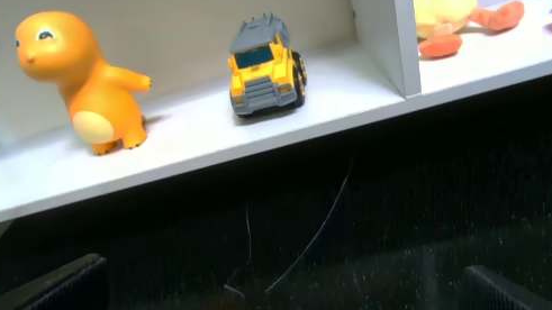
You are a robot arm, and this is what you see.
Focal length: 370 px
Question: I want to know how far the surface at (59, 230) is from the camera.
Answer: 447 mm.

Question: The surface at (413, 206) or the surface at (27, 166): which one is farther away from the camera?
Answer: The surface at (27, 166).

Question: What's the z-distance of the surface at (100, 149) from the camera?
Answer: 367 mm.

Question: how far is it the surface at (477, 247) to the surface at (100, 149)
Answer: 347 mm.

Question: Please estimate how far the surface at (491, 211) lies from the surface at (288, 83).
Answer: 187 mm.

